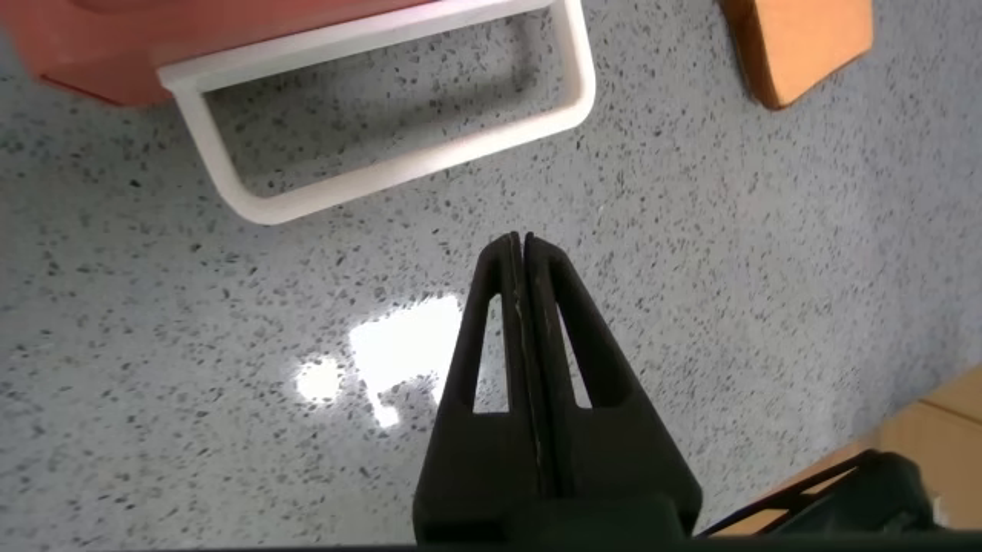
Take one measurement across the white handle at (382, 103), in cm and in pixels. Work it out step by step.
True size ≈ 14.7 cm
Opposite edges: (199, 150), (589, 52)
Size in pixels = √((589 − 199)² + (150 − 52)²) = 402 px
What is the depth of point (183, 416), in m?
0.210
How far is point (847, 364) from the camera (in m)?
0.366
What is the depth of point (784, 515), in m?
0.438
